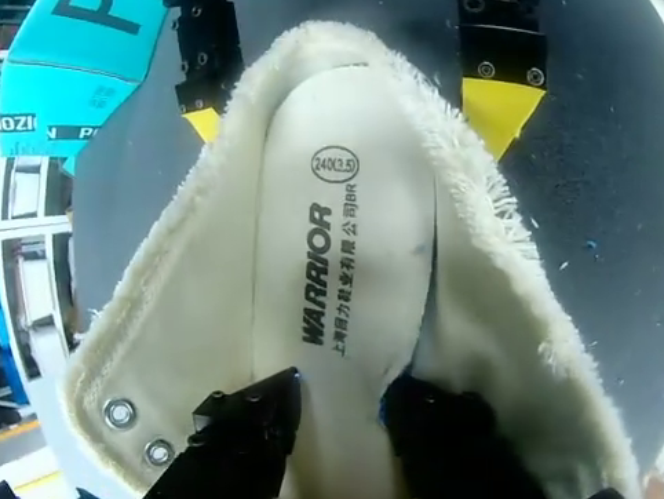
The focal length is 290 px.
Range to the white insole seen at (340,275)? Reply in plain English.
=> The white insole seen at (340,275) has a depth from the camera of 9.2cm.
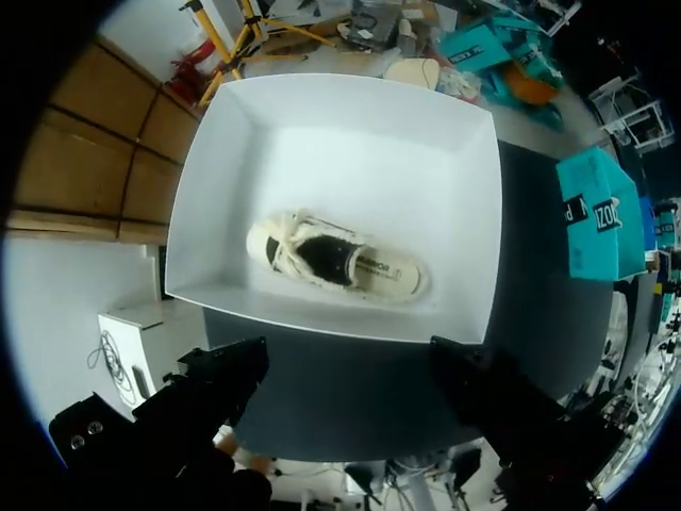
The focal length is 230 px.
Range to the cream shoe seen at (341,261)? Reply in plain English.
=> The cream shoe seen at (341,261) has a depth from the camera of 26.2cm.
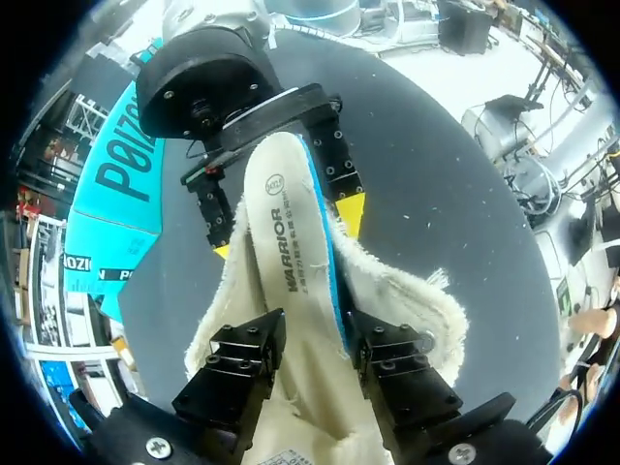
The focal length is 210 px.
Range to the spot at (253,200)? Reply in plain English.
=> The spot at (253,200) has a depth from the camera of 12.5cm.
